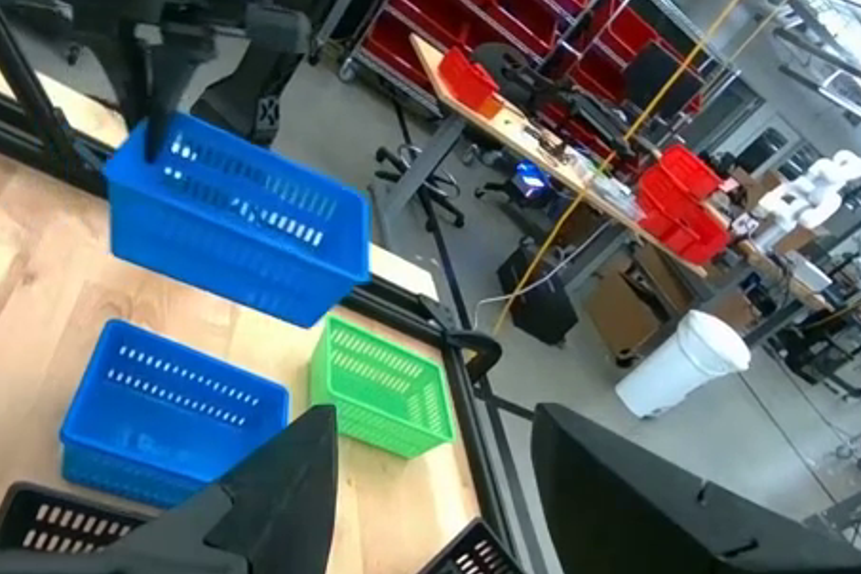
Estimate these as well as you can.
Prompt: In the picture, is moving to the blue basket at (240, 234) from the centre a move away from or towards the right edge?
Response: away from

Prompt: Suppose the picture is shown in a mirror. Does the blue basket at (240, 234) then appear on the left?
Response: no

